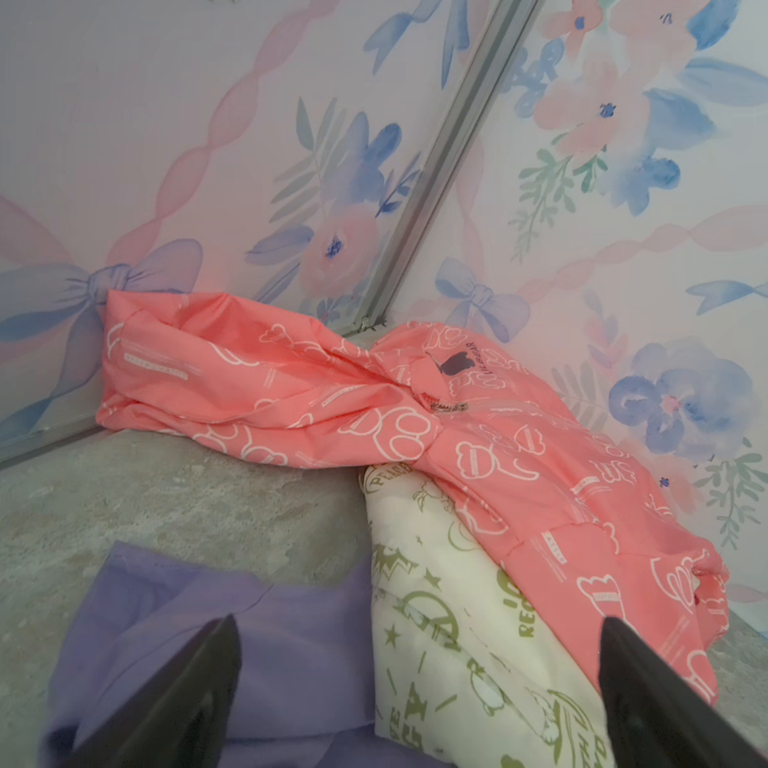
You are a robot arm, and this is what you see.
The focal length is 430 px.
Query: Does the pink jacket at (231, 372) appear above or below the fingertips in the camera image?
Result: Above.
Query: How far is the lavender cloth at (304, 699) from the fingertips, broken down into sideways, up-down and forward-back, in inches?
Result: Left by 1.9 inches, down by 4.2 inches, forward by 2.0 inches.
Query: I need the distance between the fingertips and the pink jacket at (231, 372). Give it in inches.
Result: 10.6 inches.
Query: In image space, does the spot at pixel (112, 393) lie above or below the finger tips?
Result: Above.
